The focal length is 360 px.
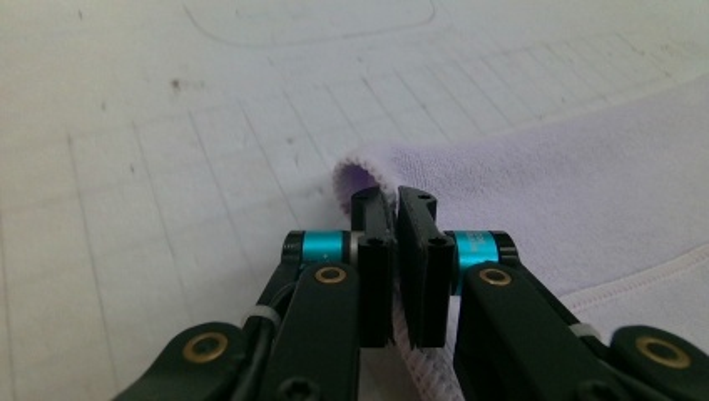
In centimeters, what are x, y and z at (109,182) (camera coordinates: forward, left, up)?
(11.7, 7.9, 0.6)

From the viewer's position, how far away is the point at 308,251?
0.085m

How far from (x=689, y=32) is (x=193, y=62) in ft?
1.229

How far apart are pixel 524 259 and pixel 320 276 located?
0.086m

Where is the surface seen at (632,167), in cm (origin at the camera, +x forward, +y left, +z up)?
(18.0, -13.9, 1.6)

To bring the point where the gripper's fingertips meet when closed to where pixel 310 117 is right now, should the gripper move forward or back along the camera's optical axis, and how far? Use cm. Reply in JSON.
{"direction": "forward", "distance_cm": 3.8}

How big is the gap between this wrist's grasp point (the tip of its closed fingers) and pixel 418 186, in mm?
29

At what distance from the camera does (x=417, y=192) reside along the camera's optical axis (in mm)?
103

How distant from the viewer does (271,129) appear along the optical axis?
0.470 feet

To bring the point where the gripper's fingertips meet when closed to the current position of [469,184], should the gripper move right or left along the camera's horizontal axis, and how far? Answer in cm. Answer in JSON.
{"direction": "right", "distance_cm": 3.6}

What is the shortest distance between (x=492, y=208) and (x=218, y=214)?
0.335 ft

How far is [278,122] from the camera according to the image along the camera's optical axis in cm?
14.6

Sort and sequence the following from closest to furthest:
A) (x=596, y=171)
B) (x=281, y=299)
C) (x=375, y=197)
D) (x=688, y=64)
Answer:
(x=281, y=299), (x=375, y=197), (x=596, y=171), (x=688, y=64)

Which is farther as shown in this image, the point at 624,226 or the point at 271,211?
the point at 624,226

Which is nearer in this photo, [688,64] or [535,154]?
[535,154]

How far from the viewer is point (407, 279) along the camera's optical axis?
0.089 metres

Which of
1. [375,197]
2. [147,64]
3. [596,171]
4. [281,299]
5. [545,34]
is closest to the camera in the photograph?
[281,299]

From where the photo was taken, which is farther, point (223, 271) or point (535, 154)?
point (535, 154)

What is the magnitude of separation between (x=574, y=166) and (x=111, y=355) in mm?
192

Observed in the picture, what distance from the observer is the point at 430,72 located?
0.611ft

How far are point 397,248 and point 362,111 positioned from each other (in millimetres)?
82

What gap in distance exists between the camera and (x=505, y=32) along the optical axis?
0.742ft

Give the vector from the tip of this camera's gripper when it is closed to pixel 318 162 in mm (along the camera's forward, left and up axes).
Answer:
(26, 23, 22)

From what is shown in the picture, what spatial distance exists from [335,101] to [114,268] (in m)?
0.104

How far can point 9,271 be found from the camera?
97mm

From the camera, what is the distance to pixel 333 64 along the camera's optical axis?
174mm

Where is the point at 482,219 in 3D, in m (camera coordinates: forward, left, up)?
(0.137, -0.048, -0.007)
